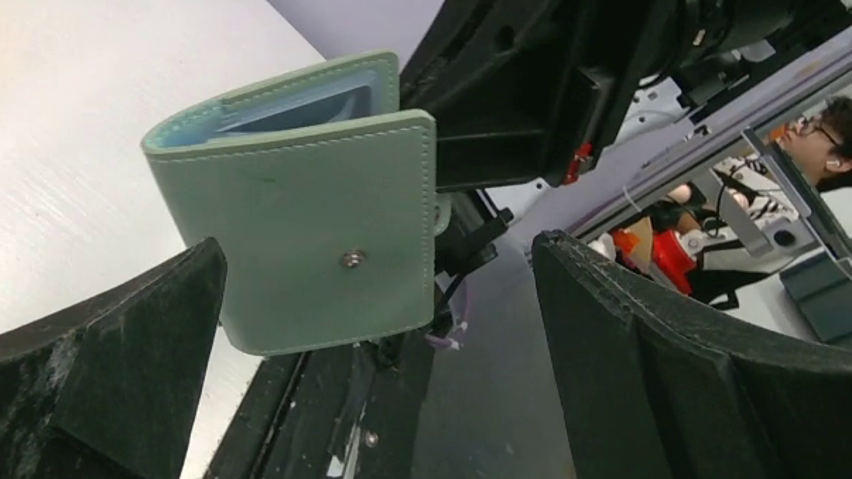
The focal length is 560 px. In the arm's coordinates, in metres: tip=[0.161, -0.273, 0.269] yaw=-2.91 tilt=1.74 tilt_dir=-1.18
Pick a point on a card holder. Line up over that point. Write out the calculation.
Card holder: pixel (301, 167)
Spot straight below the gripper: (290, 314)
Offset right in the image ≈ -0.028 m
Offset up in the image ≈ 0.006 m
Image right, in the arm's axes = (cos(yaw), sin(yaw)) = (cos(-2.91), sin(-2.91)) = (-0.973, -0.230)
Image up, in the arm's axes = (-sin(yaw), cos(yaw)) = (0.230, -0.973)
Move = offset right × image right + offset up × image up = -0.028 × (-0.973, -0.230) + 0.006 × (0.230, -0.973) = (0.029, 0.001) m
Goal = tip + move = (0.161, -0.273) + (0.029, 0.001) = (0.190, -0.272) m
Length of the move = √(0.029² + 0.001²) = 0.029 m
Lined up before moving (within 0.02 m)? 0.029 ≥ 0.02, so no
